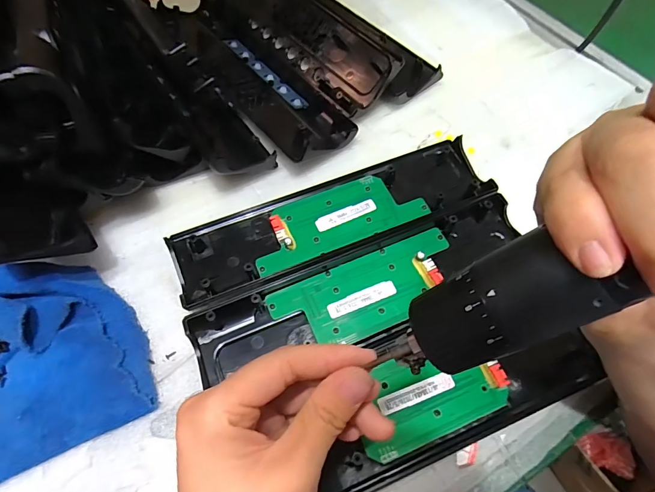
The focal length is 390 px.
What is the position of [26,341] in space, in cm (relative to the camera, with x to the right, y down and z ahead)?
(-18.9, 6.0, 24.3)

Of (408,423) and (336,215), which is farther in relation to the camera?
(336,215)

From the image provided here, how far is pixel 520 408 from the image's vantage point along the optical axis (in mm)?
245

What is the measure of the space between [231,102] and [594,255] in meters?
0.32

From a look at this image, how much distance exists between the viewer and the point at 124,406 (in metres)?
0.24

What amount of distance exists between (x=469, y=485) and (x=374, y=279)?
0.14 m

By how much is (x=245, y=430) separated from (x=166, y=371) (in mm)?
119

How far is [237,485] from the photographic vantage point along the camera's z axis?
0.15 m

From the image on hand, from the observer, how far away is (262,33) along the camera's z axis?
413 millimetres

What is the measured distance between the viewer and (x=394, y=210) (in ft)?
1.00

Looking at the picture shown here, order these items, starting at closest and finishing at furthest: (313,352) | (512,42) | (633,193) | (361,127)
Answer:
(633,193) < (313,352) < (361,127) < (512,42)

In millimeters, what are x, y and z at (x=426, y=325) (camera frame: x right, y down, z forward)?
(37, 29, 145)

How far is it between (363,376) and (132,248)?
21.4 centimetres

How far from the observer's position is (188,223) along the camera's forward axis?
1.012 feet

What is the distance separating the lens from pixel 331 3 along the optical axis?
421 mm

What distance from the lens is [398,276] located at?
0.908 ft

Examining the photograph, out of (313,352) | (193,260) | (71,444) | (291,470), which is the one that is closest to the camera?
(291,470)

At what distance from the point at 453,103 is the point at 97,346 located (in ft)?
1.16

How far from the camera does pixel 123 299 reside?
0.28m

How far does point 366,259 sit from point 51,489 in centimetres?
23.6

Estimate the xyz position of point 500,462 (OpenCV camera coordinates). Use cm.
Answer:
(10.5, 13.1, 23.5)

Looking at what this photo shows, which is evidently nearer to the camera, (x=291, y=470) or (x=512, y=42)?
(x=291, y=470)

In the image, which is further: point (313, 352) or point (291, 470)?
point (313, 352)
